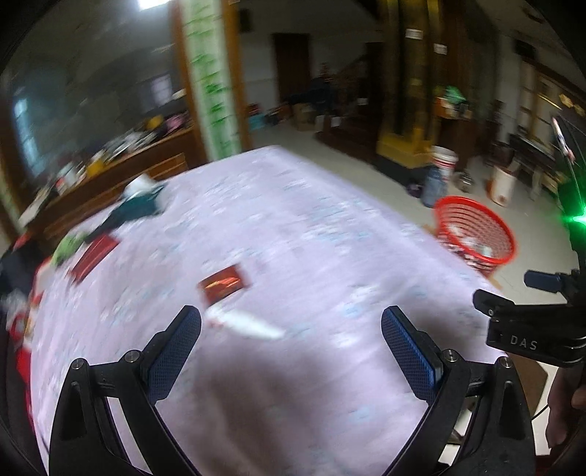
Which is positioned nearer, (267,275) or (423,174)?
(267,275)

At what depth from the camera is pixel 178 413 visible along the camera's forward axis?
7.36 inches

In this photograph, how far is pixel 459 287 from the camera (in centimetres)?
27.2

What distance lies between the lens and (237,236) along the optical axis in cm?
42.1

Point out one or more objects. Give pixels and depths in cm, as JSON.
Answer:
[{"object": "red packet", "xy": [223, 283], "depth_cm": 30.7}, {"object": "worktop", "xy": [293, 227], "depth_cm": 42.7}]

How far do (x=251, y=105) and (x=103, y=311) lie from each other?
180.63 inches

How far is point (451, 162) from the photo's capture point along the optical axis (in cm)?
183.4

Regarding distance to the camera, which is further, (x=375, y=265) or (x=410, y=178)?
(x=410, y=178)

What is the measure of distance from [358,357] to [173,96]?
52.02 inches

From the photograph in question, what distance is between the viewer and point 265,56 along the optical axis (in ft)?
11.351

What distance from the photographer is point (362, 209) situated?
44.2cm

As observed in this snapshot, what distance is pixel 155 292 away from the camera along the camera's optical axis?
0.329 m

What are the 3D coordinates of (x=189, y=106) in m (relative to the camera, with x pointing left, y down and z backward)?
(0.507, -0.680, -0.887)

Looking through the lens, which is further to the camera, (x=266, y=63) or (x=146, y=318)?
(x=266, y=63)

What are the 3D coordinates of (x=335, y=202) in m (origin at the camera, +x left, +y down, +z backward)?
(-0.094, -0.089, -0.475)

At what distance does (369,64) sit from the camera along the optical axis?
2.394m

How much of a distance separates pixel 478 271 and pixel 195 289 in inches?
18.97

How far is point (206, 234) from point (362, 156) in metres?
2.511
